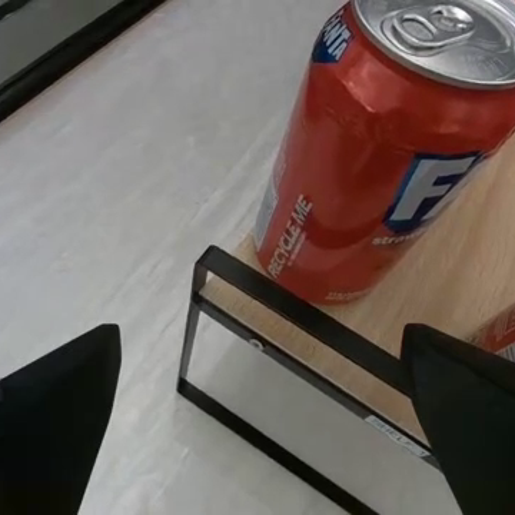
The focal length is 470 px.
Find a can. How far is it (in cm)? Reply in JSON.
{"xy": [425, 66], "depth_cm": 11.5}
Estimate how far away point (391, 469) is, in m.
0.32
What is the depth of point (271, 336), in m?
0.20
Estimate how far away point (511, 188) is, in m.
0.27
